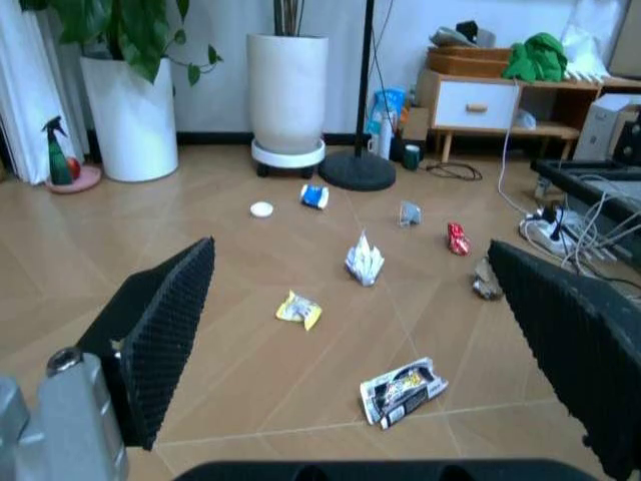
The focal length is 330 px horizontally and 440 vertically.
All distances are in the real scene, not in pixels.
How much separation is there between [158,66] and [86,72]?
34.0cm

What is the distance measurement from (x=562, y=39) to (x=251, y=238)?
2.272 m

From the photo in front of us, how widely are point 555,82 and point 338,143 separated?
4.273 feet

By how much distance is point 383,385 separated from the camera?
0.714m

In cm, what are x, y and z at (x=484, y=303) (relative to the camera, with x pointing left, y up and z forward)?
(-52.1, -14.6, 99.8)

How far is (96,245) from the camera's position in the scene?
44.37 inches

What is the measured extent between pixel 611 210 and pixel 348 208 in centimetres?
103.4

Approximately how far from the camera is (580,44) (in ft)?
6.629

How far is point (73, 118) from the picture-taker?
1594 millimetres

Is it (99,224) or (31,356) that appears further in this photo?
(99,224)

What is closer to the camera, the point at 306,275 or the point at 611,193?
the point at 306,275

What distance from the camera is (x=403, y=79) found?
80.61 inches

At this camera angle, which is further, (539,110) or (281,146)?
(539,110)

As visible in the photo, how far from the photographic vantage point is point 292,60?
1428 mm

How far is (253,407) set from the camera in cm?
69.6

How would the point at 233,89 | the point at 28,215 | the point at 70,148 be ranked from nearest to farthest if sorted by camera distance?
the point at 28,215, the point at 70,148, the point at 233,89

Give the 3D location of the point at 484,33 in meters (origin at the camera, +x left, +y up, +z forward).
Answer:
(-0.941, 0.878, 1.796)

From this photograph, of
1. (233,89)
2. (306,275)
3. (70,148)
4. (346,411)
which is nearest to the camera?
(346,411)

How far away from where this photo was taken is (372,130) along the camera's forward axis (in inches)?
77.02

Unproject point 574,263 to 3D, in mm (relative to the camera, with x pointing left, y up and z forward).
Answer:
(-951, -62, 1173)

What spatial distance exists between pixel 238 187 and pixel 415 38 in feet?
4.295

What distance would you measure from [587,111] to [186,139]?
8.075ft

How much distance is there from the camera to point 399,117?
192.2 centimetres
